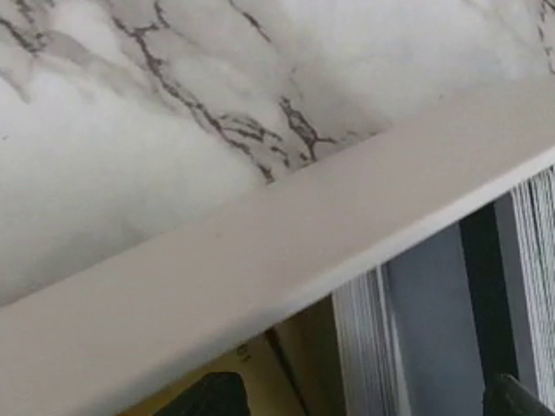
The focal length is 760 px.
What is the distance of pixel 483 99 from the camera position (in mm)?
196

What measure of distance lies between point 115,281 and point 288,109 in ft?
0.209

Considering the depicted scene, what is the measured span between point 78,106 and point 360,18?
73 millimetres

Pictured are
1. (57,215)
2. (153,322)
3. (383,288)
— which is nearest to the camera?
(153,322)

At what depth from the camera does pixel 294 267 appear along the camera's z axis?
0.118 meters

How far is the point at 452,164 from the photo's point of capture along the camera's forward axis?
0.145 metres

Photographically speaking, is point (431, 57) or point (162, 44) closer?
point (162, 44)

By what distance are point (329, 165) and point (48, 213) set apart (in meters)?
0.062

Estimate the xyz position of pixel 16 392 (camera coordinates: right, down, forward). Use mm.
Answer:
(-36, 26, 110)

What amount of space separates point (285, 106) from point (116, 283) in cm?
6.4

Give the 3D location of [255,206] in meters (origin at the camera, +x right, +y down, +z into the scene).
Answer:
(-0.004, 0.000, 0.166)

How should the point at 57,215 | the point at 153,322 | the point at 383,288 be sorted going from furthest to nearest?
the point at 383,288, the point at 57,215, the point at 153,322

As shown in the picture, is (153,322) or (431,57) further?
(431,57)

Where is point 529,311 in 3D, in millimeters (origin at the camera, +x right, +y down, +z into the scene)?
(62, 25, 179)

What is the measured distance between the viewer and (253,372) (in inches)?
7.10

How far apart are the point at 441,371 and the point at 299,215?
0.072 m

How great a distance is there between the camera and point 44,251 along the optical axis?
163 millimetres

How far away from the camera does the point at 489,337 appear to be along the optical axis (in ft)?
0.607

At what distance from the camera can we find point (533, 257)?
178 mm

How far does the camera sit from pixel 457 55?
0.211 meters

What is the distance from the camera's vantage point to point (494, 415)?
0.125 metres
